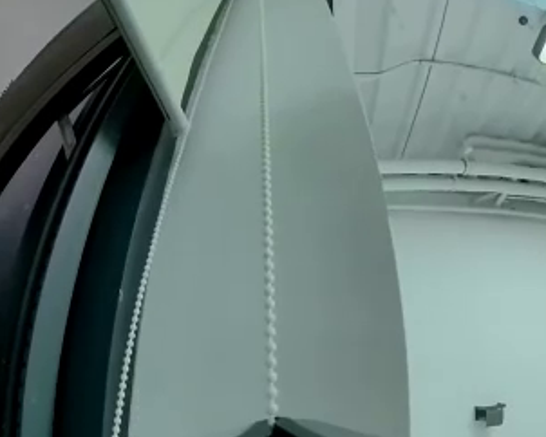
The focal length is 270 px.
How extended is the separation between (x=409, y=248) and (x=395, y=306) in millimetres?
1915

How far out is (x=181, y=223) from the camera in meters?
0.267

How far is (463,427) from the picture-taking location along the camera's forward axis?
1.194m

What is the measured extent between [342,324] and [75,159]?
27.6cm

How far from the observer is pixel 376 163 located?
276mm

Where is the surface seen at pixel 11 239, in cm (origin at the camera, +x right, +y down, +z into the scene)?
(-43.2, 0.6, 35.1)

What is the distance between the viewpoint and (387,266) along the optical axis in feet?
0.703

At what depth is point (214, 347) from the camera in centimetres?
19.6

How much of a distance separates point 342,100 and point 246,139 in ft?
0.425

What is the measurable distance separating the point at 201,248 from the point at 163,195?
0.268ft

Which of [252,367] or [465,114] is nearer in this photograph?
[252,367]

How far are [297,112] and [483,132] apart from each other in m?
2.074

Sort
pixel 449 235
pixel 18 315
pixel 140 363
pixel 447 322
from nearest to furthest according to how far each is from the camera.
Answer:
pixel 18 315 < pixel 140 363 < pixel 447 322 < pixel 449 235

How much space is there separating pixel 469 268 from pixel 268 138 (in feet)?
6.842

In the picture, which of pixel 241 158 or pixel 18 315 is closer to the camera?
pixel 18 315

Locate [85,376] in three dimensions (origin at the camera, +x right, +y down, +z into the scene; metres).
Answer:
(-0.146, 0.113, 0.157)

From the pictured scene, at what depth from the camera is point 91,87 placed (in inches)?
13.58

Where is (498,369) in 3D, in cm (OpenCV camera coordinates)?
(156.4, 91.2, 135.6)

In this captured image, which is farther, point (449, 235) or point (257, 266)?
point (449, 235)

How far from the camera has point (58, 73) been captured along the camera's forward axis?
0.314m

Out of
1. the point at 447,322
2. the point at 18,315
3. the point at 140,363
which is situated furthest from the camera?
the point at 447,322

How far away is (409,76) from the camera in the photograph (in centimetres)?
151.2

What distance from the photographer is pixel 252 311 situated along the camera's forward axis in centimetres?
20.9
